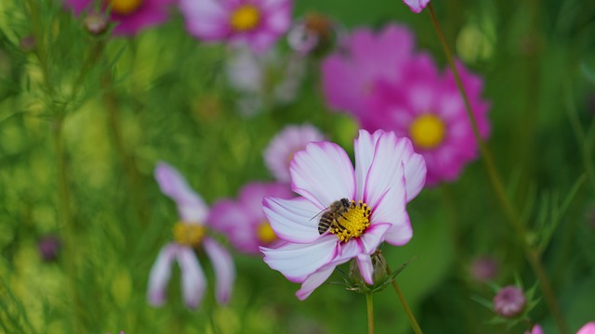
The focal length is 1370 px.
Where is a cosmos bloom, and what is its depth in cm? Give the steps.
Location: (359, 213)
Edges: (275, 269), (411, 145)
Size in the image = √((411 - 275)² + (269 - 145)²) = 184 px
True size ≈ 5.4 cm
Distance from the camera = focal length × true size / size in the image = 1370 × 5.4 / 184 = 40.2 cm
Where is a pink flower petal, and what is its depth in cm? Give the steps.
Location: (301, 257)
Edges: (267, 263), (336, 250)
Size in the image = √((336 - 267)² + (263 - 250)²) = 70 px
True size ≈ 2.0 cm
Distance from the camera = focal length × true size / size in the image = 1370 × 2.0 / 70 = 39.1 cm
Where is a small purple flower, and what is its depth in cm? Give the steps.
Location: (186, 246)
Edges: (171, 166), (197, 305)
Size in the image = √((197 - 171)² + (305 - 166)²) = 141 px
True size ≈ 5.5 cm
Distance from the camera = focal length × true size / size in the image = 1370 × 5.5 / 141 = 53.4 cm
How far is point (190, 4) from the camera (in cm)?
63.5
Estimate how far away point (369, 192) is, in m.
0.406
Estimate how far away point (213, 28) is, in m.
0.645
